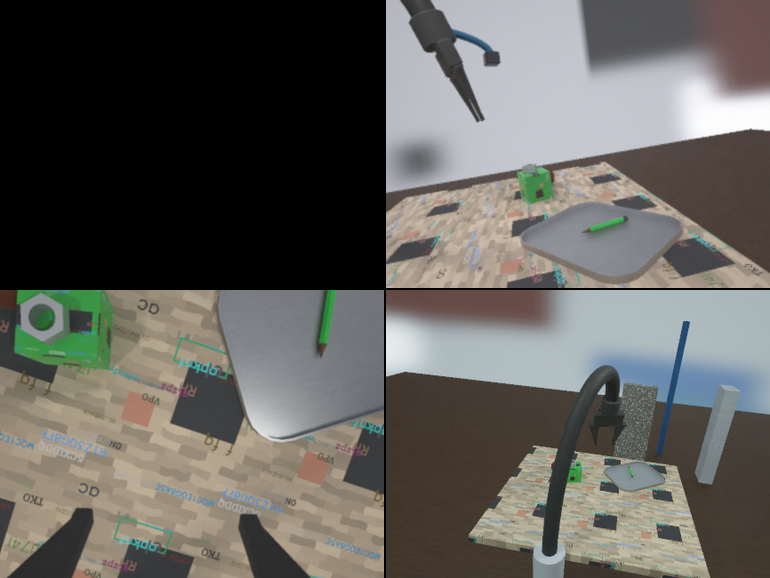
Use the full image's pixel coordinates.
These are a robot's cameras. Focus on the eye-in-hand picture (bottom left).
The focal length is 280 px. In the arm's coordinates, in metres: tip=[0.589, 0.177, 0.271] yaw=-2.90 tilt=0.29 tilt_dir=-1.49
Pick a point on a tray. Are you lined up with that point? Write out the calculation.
Tray: pixel (287, 350)
Going straight down, the gripper lands at: (160, 443)
Error right in the picture ≈ 0.136 m
Error up in the picture ≈ 0.106 m
Picture right, in the arm's axes = (cos(yaw), sin(yaw)) = (cos(-2.90), sin(-2.90)) = (-0.971, -0.239)
Picture up, in the arm's axes = (-sin(yaw), cos(yaw)) = (0.239, -0.971)
Move = error right · picture right + error up · picture up = 0.136 · (-0.971, -0.239) + 0.106 · (0.239, -0.971) = (-0.107, -0.135) m
New position = tip + move = (0.589, 0.177) + (-0.107, -0.135) = (0.482, 0.042) m
Distance to move = √((-0.107)² + (-0.135)²) = 0.172 m
Lined up (within 0.02 m)? 0.172 ≥ 0.02, so no
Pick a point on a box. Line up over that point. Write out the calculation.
Box: pixel (83, 323)
Going straight down, the gripper lands at: (160, 443)
Error right in the picture ≈ -0.068 m
Error up in the picture ≈ 0.109 m
Picture right, in the arm's axes = (cos(yaw), sin(yaw)) = (cos(-2.90), sin(-2.90)) = (-0.971, -0.239)
Picture up, in the arm's axes = (-sin(yaw), cos(yaw)) = (0.239, -0.971)
Move = error right · picture right + error up · picture up = -0.068 · (-0.971, -0.239) + 0.109 · (0.239, -0.971) = (0.092, -0.090) m
New position = tip + move = (0.589, 0.177) + (0.092, -0.090) = (0.681, 0.087) m
Distance to move = √(0.092² + (-0.090)²) = 0.129 m
Already lined up (within 0.02 m)? 0.129 ≥ 0.02, so no
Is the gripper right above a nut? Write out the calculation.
Nut: pixel (33, 314)
Going straight down, the gripper lands at: (160, 443)
Error right in the picture ≈ -0.104 m
Error up in the picture ≈ 0.111 m
Picture right, in the arm's axes = (cos(yaw), sin(yaw)) = (cos(-2.90), sin(-2.90)) = (-0.971, -0.239)
Picture up, in the arm's axes = (-sin(yaw), cos(yaw)) = (0.239, -0.971)
Move = error right · picture right + error up · picture up = -0.104 · (-0.971, -0.239) + 0.111 · (0.239, -0.971) = (0.128, -0.083) m
New position = tip + move = (0.589, 0.177) + (0.128, -0.083) = (0.717, 0.094) m
Distance to move = √(0.128² + (-0.083)²) = 0.153 m
Lined up (within 0.02 m)? 0.153 ≥ 0.02, so no
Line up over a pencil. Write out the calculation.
Pencil: pixel (328, 311)
Going straight down, the gripper lands at: (160, 443)
Error right in the picture ≈ 0.174 m
Error up in the picture ≈ 0.147 m
Picture right, in the arm's axes = (cos(yaw), sin(yaw)) = (cos(-2.90), sin(-2.90)) = (-0.971, -0.239)
Picture up, in the arm's axes = (-sin(yaw), cos(yaw)) = (0.239, -0.971)
Move = error right · picture right + error up · picture up = 0.174 · (-0.971, -0.239) + 0.147 · (0.239, -0.971) = (-0.134, -0.184) m
New position = tip + move = (0.589, 0.177) + (-0.134, -0.184) = (0.455, -0.007) m
Distance to move = √((-0.134)² + (-0.184)²) = 0.228 m
Already lined up (within 0.02 m)? 0.228 ≥ 0.02, so no
